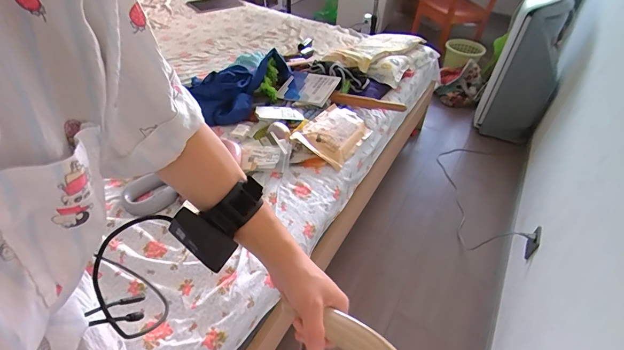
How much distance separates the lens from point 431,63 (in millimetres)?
1745

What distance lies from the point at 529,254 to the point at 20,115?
4.269 feet

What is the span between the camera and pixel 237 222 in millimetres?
384

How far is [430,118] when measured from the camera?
7.377 feet

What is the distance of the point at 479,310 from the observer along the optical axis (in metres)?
1.226

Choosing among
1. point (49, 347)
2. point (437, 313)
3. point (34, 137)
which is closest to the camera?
point (34, 137)

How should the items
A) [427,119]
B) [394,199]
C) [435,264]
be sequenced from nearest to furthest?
[435,264], [394,199], [427,119]

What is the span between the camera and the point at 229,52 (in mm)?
1588

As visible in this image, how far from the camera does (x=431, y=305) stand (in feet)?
4.314

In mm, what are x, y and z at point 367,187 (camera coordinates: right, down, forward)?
(254, 58, 1658)

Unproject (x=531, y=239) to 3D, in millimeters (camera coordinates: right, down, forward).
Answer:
(706, 208, 1159)

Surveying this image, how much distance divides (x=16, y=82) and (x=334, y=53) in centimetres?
142.3

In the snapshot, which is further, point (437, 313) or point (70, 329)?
point (437, 313)

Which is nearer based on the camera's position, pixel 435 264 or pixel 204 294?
pixel 204 294

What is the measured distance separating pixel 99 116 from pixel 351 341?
0.978 feet

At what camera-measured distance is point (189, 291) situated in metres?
0.758

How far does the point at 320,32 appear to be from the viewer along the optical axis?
1846 mm

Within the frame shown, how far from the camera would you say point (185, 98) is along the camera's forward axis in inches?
13.91

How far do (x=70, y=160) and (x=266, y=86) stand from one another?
1.076 meters

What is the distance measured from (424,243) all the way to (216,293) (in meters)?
1.036

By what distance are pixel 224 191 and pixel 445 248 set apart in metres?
1.322

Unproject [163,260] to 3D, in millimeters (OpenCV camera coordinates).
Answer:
(-328, 189, 797)

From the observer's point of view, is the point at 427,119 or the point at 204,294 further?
the point at 427,119
